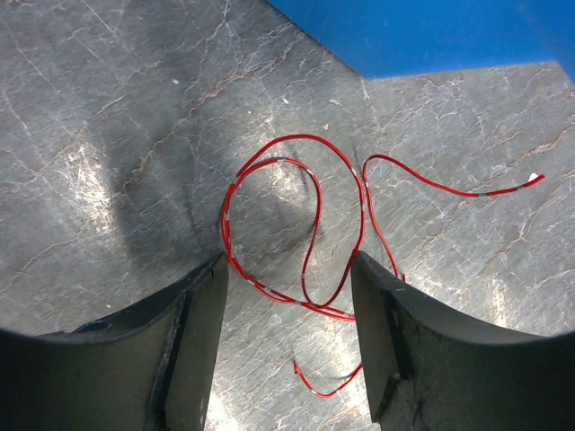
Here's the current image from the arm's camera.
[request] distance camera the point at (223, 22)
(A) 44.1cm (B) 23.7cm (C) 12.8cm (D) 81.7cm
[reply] (C)
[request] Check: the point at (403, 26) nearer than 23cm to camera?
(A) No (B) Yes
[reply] (B)
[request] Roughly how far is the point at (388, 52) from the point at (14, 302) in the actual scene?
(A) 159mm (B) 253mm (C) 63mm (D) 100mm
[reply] (A)
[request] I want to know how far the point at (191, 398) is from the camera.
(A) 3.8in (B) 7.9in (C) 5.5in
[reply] (A)
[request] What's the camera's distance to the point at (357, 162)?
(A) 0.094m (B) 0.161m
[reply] (B)
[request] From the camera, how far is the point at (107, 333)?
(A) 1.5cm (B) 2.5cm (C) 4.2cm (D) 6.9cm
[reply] (D)
